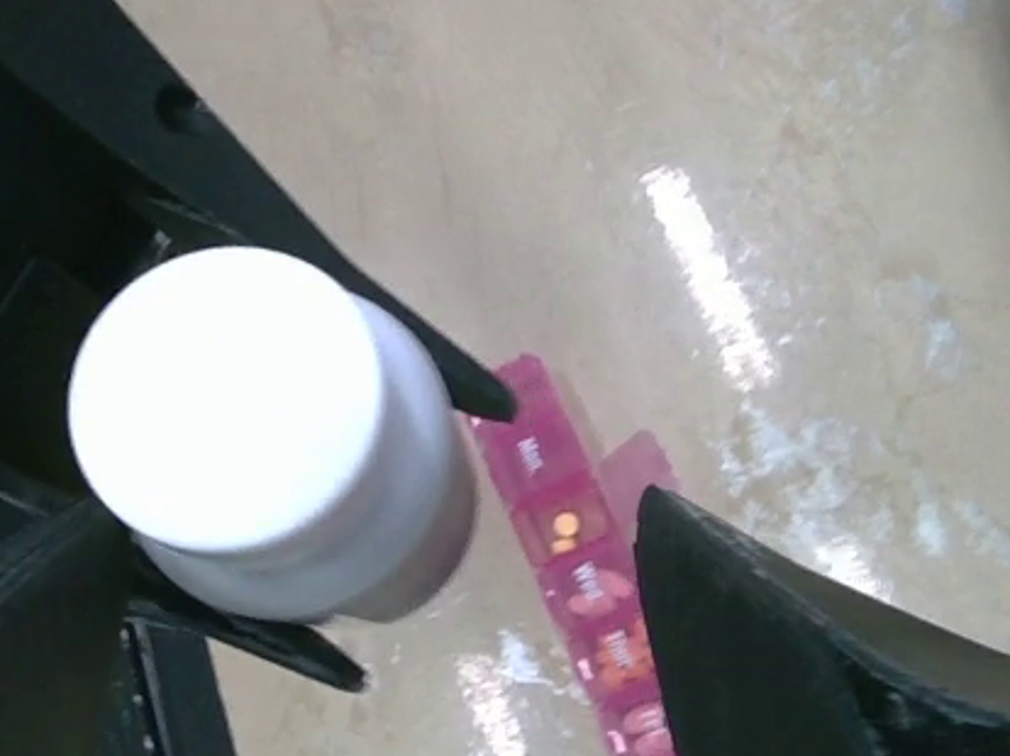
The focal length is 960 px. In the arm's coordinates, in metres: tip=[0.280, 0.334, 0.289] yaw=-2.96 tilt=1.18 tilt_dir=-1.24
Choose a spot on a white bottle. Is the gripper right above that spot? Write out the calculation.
White bottle: pixel (262, 418)
Going straight down, the gripper lands at: (383, 510)
Offset right in the image ≈ -0.001 m
Offset up in the image ≈ 0.004 m
Image right, in the arm's axes = (cos(yaw), sin(yaw)) = (cos(-2.96), sin(-2.96)) = (-0.984, -0.181)
Image up, in the arm's axes = (-sin(yaw), cos(yaw)) = (0.181, -0.984)
Move = offset right × image right + offset up × image up = -0.001 × (-0.984, -0.181) + 0.004 × (0.181, -0.984) = (0.002, -0.004) m
New position = tip + move = (0.280, 0.334) + (0.002, -0.004) = (0.282, 0.330) m
Length of the move = √(0.002² + (-0.004)²) = 0.004 m
Lined up (within 0.02 m)? 0.004 < 0.02, so yes
